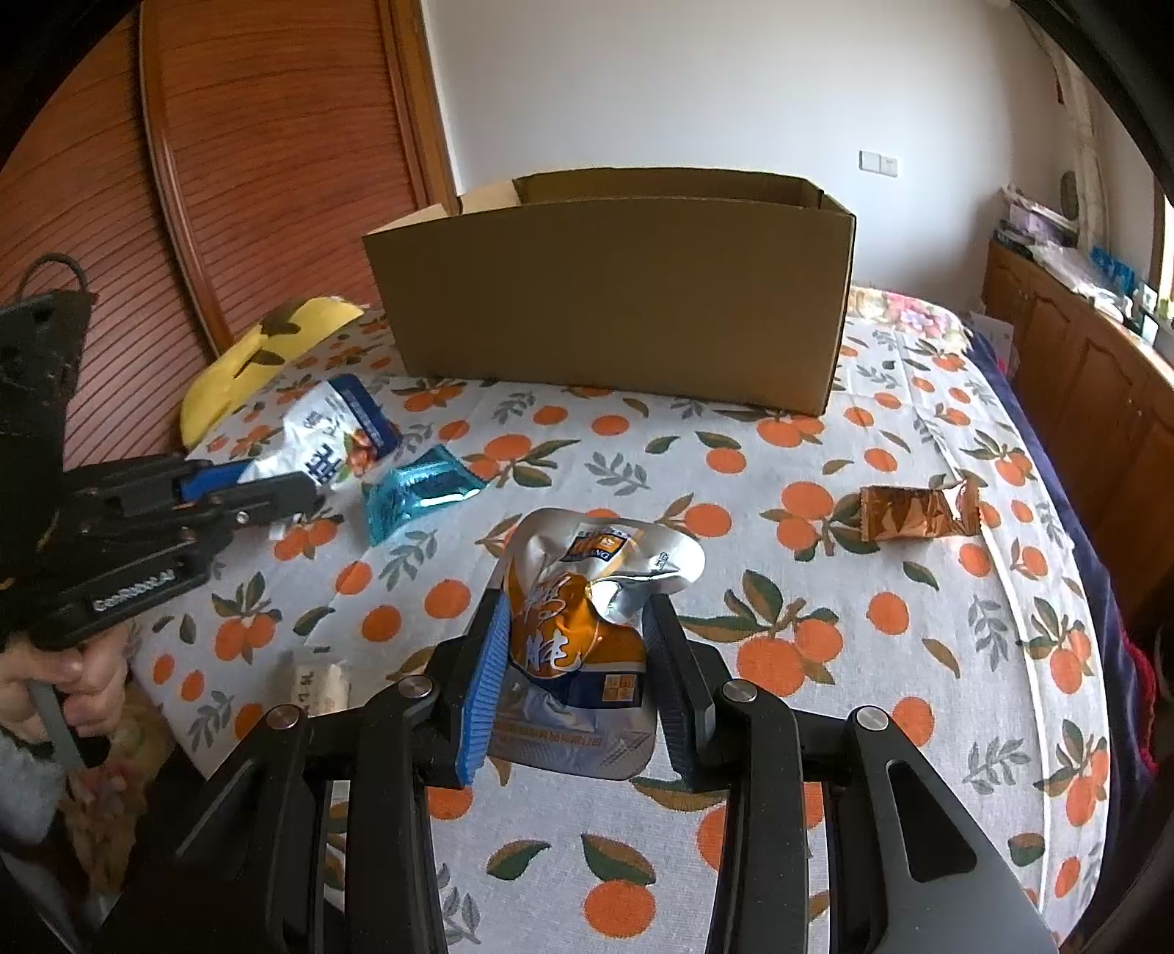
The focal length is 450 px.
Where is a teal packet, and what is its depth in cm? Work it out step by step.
Pixel: (415, 492)
Edges: (404, 466), (428, 514)
Size in pixels = √((428 − 404)² + (514 − 466)²) = 54 px
Real size ≈ 2.6 cm
Distance from the camera = focal length × real size ÷ size in pixels = 450 × 2.6 ÷ 54 = 21.7 cm
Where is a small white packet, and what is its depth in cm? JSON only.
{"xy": [316, 678], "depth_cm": 14.1}
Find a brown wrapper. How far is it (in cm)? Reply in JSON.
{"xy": [916, 509], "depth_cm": 16.2}
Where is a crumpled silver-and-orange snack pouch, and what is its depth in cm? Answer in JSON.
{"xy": [587, 608], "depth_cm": 11.0}
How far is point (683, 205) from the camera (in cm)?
18.2
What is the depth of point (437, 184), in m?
1.694
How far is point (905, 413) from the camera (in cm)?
23.4
